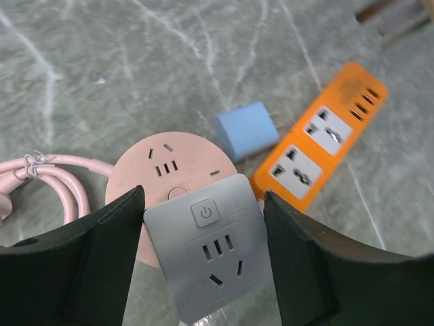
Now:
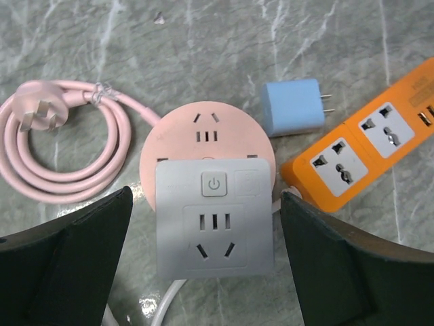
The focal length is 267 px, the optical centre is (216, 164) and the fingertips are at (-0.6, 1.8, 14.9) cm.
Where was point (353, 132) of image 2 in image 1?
[301, 137]
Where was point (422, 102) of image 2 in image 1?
[350, 100]
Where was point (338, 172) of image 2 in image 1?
[296, 176]
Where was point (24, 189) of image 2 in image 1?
out of view
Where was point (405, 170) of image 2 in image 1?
[357, 159]
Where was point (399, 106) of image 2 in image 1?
[333, 107]
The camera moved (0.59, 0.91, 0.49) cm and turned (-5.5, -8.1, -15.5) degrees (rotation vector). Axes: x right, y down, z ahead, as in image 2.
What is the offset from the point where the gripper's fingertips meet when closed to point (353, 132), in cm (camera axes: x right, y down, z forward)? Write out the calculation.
Same point in image 1: (301, 137)
Lens distortion: too large to triangulate
Estimated depth ≈ 20.2 cm
Right of the camera ≈ 10.5 cm
Down from the camera ≈ -2.5 cm
From the fingertips = (right, down, depth) - fingertips = (10.5, -2.5, 20.2) - (-0.6, 1.8, 14.9) = (11.1, -4.3, 5.3) cm
Would the fingertips close on that exact spot? no
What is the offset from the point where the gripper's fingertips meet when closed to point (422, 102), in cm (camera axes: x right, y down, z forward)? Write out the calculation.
Same point in image 1: (350, 100)
Lens distortion: small, but the point shifts too little to triangulate reliably
Estimated depth ≈ 20.8 cm
Right of the camera ≈ 16.3 cm
Down from the camera ≈ -4.9 cm
From the fingertips = (right, down, depth) - fingertips = (16.3, -4.9, 20.8) - (-0.6, 1.8, 14.9) = (16.9, -6.7, 5.9) cm
Would the fingertips close on that exact spot? no
